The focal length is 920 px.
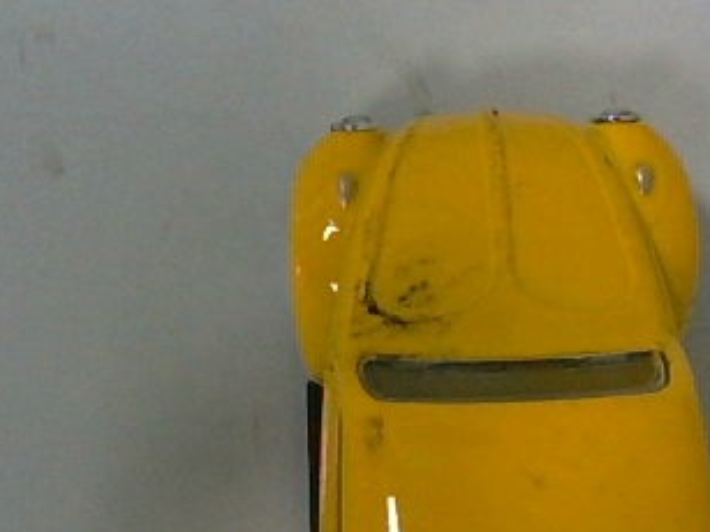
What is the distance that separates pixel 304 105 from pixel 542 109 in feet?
0.109

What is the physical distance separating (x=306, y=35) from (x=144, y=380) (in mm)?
54

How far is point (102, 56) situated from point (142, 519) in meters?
0.065

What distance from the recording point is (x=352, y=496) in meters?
0.082

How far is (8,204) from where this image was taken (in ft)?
0.416

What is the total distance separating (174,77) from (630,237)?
0.225 ft

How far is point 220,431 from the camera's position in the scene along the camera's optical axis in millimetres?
115

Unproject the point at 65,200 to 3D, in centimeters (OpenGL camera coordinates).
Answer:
(-3.9, 0.9, -12.7)

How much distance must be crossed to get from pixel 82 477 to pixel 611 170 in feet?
0.241

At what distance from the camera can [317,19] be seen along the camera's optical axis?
0.135 m

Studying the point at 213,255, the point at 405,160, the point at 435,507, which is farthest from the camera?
the point at 213,255

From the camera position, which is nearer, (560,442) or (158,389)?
(560,442)

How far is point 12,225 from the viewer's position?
0.126 m

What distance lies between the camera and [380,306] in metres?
0.092

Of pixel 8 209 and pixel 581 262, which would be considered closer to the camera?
pixel 581 262

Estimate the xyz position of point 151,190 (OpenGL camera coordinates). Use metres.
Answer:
(-0.027, 0.010, -0.127)

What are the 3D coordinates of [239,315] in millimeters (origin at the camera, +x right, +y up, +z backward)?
(-15, -7, -120)

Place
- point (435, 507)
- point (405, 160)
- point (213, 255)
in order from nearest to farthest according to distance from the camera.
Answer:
1. point (435, 507)
2. point (405, 160)
3. point (213, 255)

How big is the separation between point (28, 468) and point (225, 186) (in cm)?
4.4

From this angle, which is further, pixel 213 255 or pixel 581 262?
pixel 213 255

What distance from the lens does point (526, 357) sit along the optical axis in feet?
0.292

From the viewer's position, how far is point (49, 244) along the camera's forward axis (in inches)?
4.91

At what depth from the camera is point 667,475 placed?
0.270 ft
